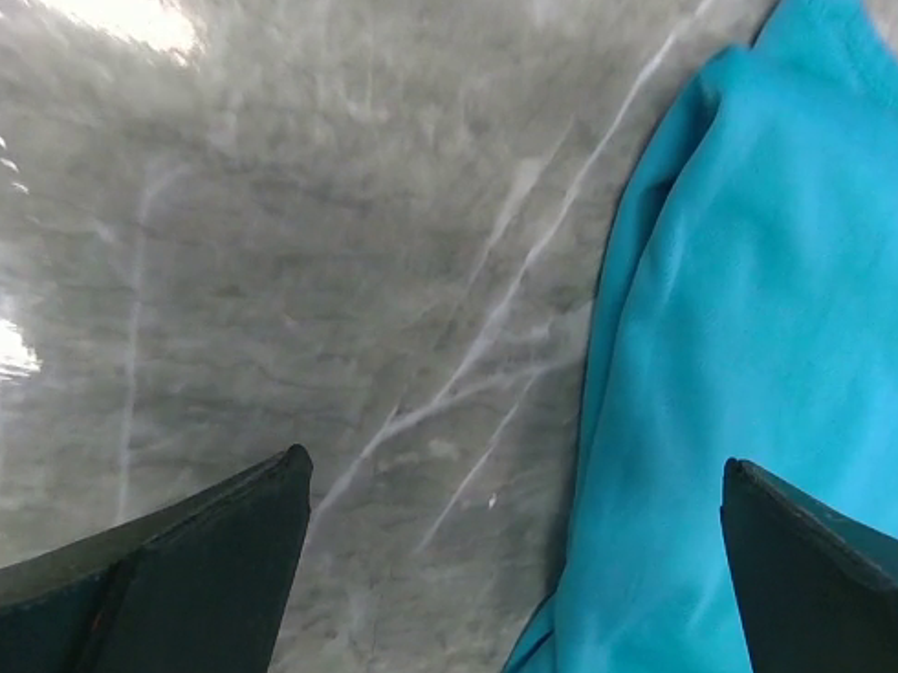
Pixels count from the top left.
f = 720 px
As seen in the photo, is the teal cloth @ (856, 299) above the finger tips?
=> Yes.
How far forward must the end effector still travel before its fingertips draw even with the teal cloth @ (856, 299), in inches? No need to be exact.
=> I'd say 3 in.
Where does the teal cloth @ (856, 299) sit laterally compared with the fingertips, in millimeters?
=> It's 97 mm to the right.
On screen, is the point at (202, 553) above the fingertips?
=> No.
